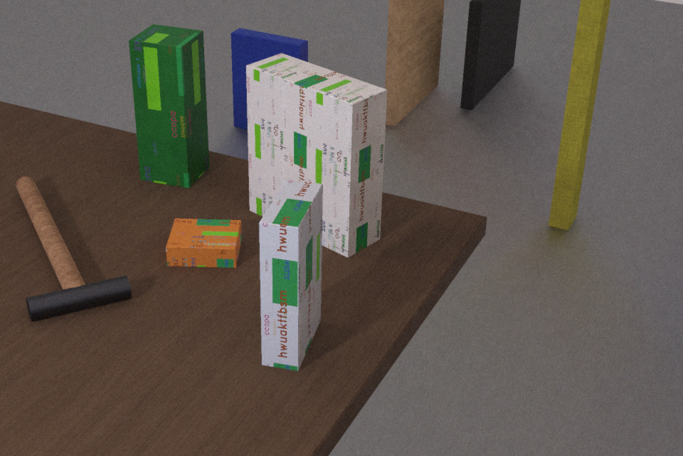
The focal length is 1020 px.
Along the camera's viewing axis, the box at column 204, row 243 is one hundred twenty-one centimetres out.
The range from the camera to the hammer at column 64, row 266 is one hundred sixteen centimetres.
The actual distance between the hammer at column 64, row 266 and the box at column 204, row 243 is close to sixteen centimetres.
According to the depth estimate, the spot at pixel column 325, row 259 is one hundred twenty-three centimetres from the camera.
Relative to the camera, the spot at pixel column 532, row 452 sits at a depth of two hundred twenty-six centimetres.
